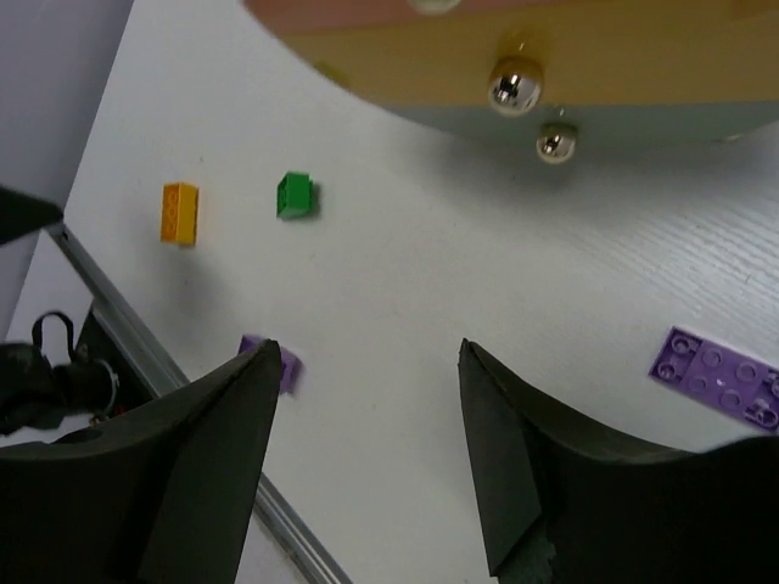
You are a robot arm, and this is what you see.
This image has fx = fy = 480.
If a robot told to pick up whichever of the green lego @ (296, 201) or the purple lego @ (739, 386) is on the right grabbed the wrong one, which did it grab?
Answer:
The green lego
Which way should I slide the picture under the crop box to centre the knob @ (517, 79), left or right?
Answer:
Left
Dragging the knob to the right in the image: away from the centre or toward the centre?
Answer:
Away from the centre
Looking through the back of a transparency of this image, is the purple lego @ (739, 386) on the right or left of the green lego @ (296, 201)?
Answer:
Left
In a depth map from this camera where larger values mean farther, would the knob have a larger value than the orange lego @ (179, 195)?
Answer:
No
